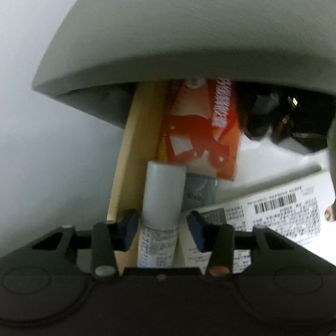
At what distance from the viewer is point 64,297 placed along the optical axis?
3.9 cm

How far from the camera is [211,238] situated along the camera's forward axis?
0.098m

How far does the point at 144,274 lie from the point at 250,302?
1.42 inches

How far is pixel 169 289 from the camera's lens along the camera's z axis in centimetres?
4.8

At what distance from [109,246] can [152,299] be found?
0.037 metres

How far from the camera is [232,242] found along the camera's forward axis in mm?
78

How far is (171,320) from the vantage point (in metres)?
0.036

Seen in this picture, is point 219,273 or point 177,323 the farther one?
point 219,273

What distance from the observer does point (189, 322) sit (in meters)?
0.035

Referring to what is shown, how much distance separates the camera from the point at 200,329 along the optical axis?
33 mm

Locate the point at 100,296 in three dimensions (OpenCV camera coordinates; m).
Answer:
(-0.019, 0.036, 0.042)

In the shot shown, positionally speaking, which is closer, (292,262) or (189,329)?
(189,329)

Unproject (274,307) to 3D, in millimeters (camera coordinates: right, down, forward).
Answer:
(29, 37, 36)

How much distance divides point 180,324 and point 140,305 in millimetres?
12

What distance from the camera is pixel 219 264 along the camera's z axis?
0.199ft

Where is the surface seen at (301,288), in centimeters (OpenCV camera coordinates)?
(4.2, 3.7, 4.0)

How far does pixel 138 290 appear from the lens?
0.153 feet

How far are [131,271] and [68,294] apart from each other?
2.5 centimetres
